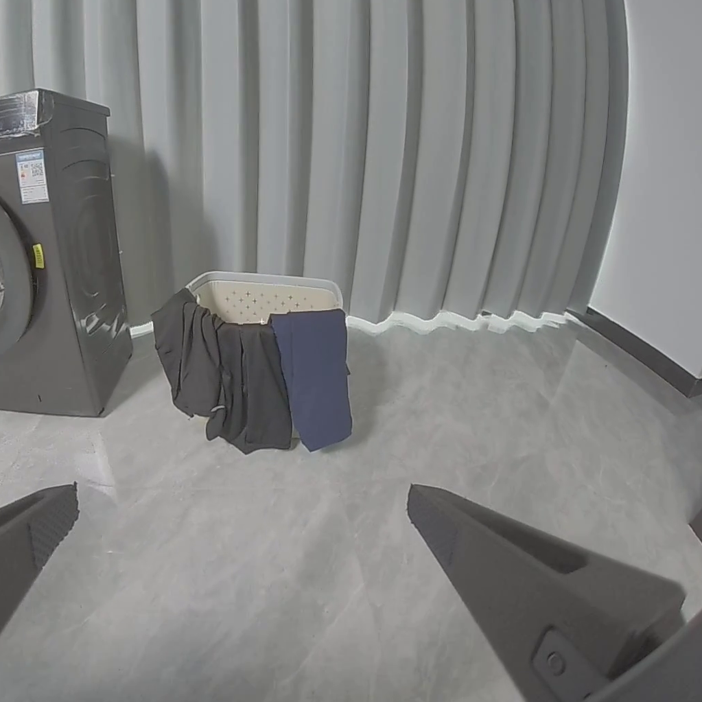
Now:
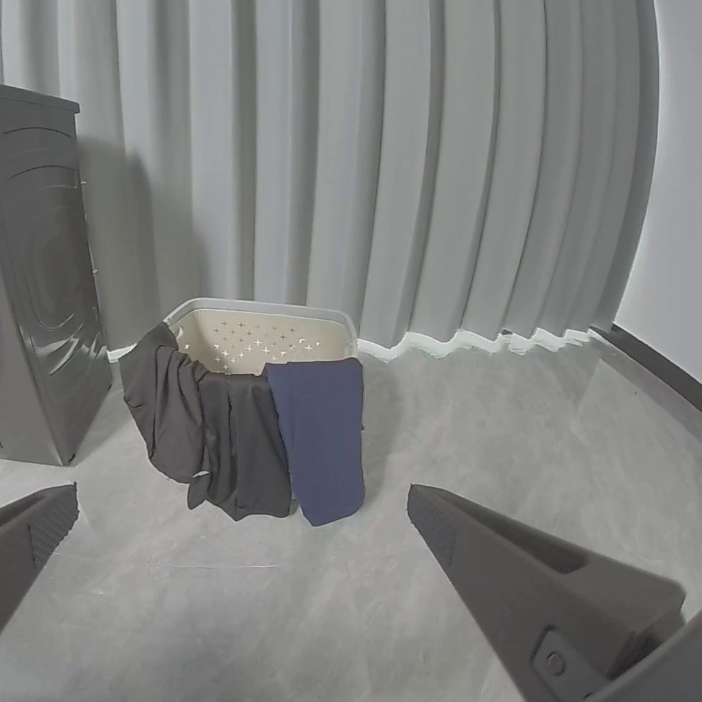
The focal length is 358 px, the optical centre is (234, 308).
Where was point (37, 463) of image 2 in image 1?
[71, 416]
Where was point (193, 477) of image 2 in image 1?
[211, 411]
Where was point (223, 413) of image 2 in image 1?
[236, 356]
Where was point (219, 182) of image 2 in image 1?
[228, 177]
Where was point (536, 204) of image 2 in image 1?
[508, 196]
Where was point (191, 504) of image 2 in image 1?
[209, 436]
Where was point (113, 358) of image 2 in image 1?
[134, 332]
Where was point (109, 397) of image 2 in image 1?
[131, 363]
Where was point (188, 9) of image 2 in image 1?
[201, 26]
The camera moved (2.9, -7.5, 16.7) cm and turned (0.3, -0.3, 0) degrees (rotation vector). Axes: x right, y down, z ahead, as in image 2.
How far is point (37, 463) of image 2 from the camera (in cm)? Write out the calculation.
In image 1: (71, 416)
Lens distortion: too large to triangulate
Depth ≈ 76.8 cm
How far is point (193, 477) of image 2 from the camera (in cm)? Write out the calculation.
In image 1: (211, 411)
Lens distortion: too large to triangulate
Depth ≈ 62.0 cm
